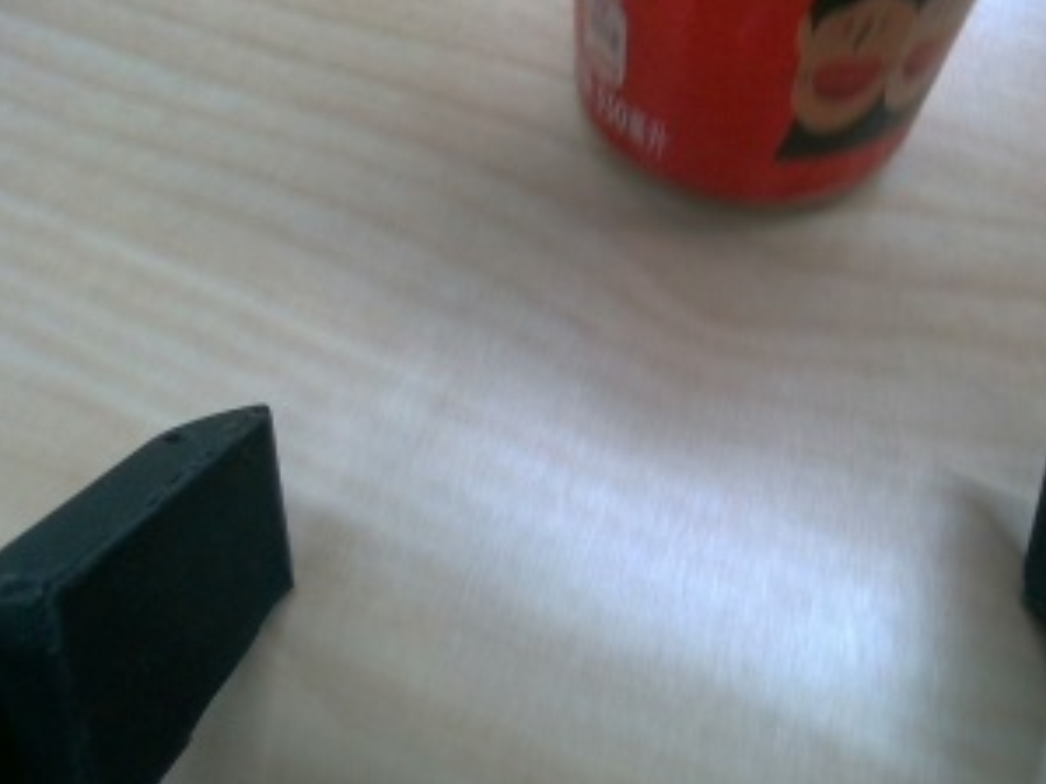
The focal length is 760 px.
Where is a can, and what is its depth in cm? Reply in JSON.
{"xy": [774, 78], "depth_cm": 9.7}
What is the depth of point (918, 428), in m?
0.106
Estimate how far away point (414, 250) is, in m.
0.119
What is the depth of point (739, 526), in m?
0.100
